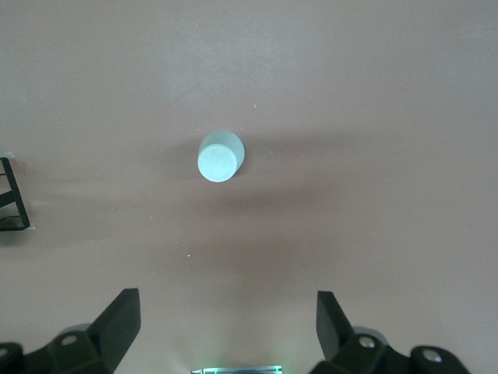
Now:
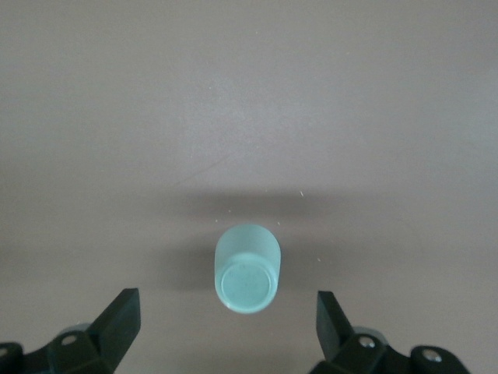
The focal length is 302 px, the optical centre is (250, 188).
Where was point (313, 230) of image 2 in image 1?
[265, 131]
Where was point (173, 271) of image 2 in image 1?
[172, 168]
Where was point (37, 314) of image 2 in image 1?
[85, 204]
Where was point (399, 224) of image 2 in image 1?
[325, 123]
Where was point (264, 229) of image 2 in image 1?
[231, 133]
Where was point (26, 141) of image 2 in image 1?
[55, 82]
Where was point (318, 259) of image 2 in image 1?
[270, 152]
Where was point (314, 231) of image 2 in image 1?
[266, 132]
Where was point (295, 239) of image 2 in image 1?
[253, 139]
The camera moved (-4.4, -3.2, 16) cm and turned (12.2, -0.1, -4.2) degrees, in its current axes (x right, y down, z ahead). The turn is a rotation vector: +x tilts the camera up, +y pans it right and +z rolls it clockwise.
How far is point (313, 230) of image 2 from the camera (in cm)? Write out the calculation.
Same point in image 1: (265, 131)
Lens distortion: small
With the camera's turn undone = (265, 131) rotated by (-12.2, 0.1, 4.2) degrees = (267, 197)
Parallax in x = 267 - 313 = -46 px
Pixels from centre = 267 - 250 = 17 px
Depth = (focal length * move right - pixels from centre * move ahead) / parallax = (302 * (-4.4) - 17 * 16) / (-46) = (-1328.8 - 272) / (-46) = -1600.8 / (-46) = 34.8 cm
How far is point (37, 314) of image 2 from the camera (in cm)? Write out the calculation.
Same point in image 1: (85, 204)
Lens distortion: small
With the camera's turn undone = (85, 204) rotated by (-12.2, 0.1, 4.2) degrees = (78, 257)
Parallax in y = 257 - 314 = -57 px
Pixels from centre = 257 - 188 = 69 px
Depth = (focal length * move down - pixels from centre * move ahead) / parallax = (302 * (-3.2) - 69 * 16) / (-57) = (-966.4 - 1104) / (-57) = -2070.4 / (-57) = 36.3 cm
